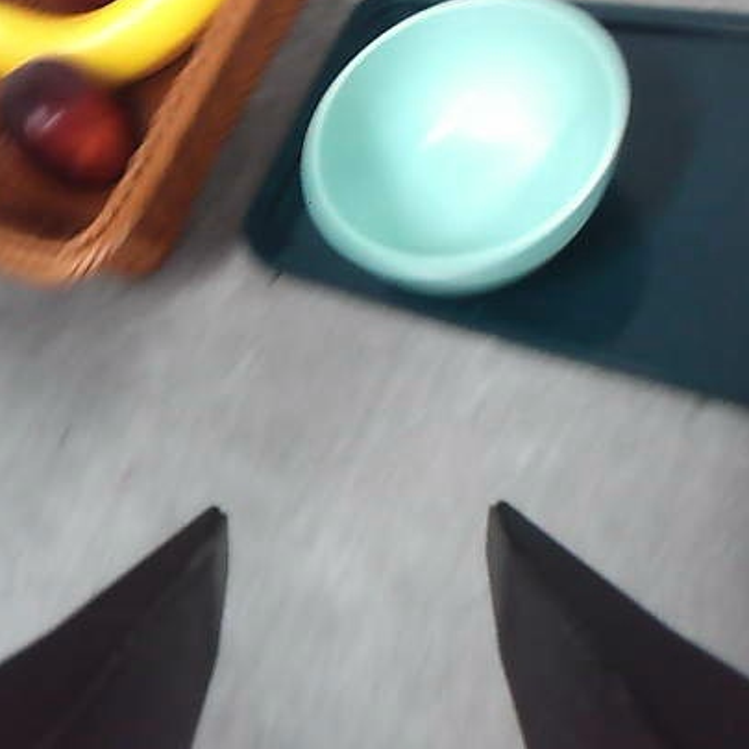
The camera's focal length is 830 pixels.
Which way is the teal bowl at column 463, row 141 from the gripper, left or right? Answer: right
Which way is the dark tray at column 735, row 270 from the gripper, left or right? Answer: right
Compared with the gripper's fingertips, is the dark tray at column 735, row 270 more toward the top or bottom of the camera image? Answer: top
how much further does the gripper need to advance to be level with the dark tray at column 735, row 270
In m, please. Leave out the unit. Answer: 0.19
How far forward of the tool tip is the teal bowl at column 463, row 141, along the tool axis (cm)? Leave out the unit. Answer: 27
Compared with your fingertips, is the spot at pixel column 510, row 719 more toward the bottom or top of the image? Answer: bottom
